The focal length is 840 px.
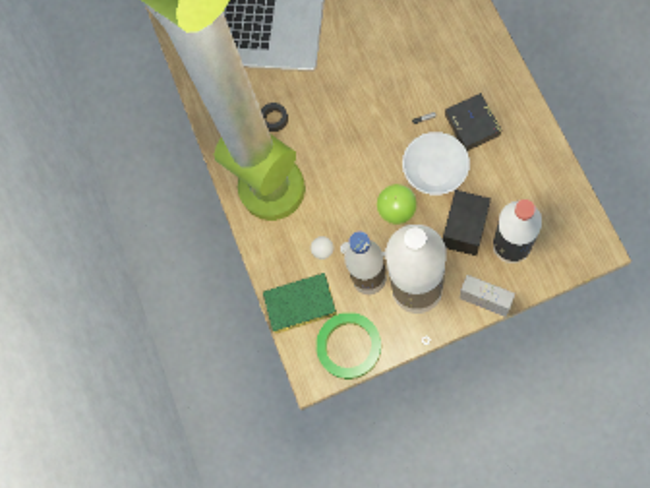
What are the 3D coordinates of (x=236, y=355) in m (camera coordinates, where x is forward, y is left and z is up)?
(2.085, 0.210, -0.268)

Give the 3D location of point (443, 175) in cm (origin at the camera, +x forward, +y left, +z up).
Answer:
(148.6, -21.3, 12.3)

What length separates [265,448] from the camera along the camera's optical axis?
2.02m

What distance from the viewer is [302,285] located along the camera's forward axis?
143.5 cm

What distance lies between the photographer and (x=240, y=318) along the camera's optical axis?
6.920 feet

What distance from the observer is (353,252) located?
126.1 centimetres

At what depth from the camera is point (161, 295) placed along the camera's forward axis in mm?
2149

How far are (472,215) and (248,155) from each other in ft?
1.28

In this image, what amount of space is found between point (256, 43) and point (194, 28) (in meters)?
0.71

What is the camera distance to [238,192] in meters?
1.49

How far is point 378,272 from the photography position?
1.33 metres

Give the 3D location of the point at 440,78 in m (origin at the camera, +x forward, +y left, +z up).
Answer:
(1.543, -0.215, 0.310)

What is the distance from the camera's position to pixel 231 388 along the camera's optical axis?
2.06m

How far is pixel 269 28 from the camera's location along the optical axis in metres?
1.60
